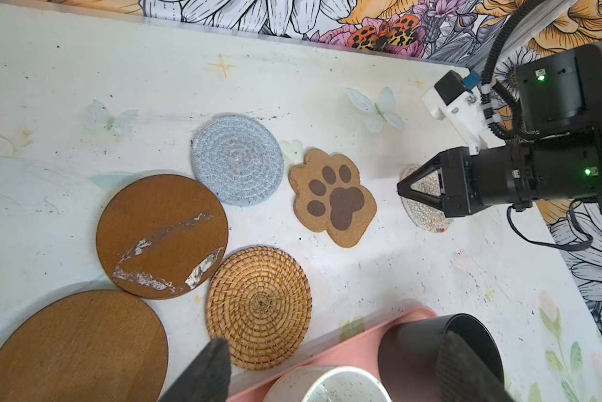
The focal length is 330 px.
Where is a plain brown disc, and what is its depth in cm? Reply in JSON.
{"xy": [162, 228], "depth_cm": 30.3}
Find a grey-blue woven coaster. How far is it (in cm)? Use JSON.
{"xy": [237, 158], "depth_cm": 37.4}
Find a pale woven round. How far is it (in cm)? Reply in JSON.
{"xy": [259, 301], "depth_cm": 32.5}
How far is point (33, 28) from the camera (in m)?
0.330
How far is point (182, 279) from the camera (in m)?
0.295
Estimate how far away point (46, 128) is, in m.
0.299
